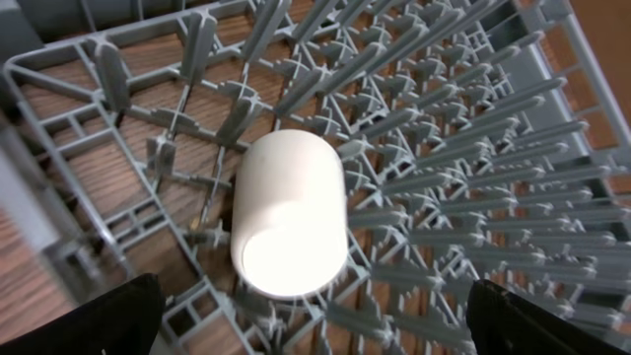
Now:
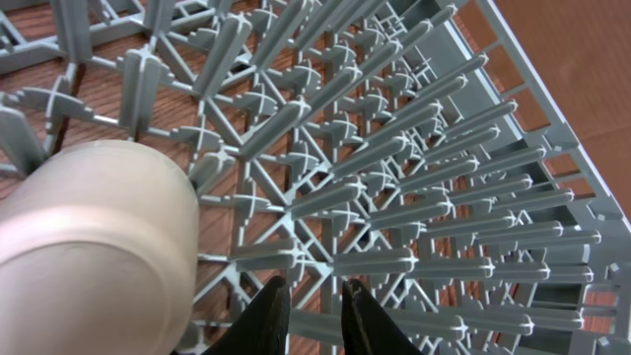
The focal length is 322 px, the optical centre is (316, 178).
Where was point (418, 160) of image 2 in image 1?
[485, 163]
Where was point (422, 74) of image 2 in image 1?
[499, 86]
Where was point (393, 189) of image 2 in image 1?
[461, 184]
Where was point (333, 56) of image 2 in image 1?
[425, 67]
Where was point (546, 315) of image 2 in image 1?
[584, 308]
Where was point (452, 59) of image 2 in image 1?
[530, 77]
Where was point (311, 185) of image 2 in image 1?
[397, 172]
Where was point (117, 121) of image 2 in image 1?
[272, 107]
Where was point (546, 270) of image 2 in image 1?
[589, 270]
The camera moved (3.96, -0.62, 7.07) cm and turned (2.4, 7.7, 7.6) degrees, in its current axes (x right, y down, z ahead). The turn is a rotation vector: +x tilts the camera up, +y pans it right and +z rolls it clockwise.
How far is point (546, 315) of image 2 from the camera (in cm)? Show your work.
In image 1: (584, 308)
Lens distortion: small
With the camera's turn undone = (584, 308) rotated by (-2.4, -7.7, -7.6) degrees = (535, 279)
Shift in y = 279 - 315 = -36 px
Pixels from centre = 279 - 178 = 101 px
Depth = (focal length × move down - pixels from centre × move ahead) / shift = (322 × (-0.62) - 101 × 7.07) / (-36) = (-199.64 - 714.07) / (-36) = -913.71 / (-36) = 25.4 cm
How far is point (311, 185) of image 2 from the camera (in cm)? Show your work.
In image 1: (397, 172)
Lens distortion: small
With the camera's turn undone = (397, 172) rotated by (-2.4, -7.7, -7.6) degrees = (352, 178)
Shift in x = 352 - 311 = 41 px
Pixels from centre = 352 - 316 = 36 px
Depth = (focal length × move right - pixels from centre × move ahead) / shift = (322 × 3.96 - 36 × 7.07) / 41 = (1275.12 - 254.52) / 41 = 1020.6 / 41 = 24.9 cm
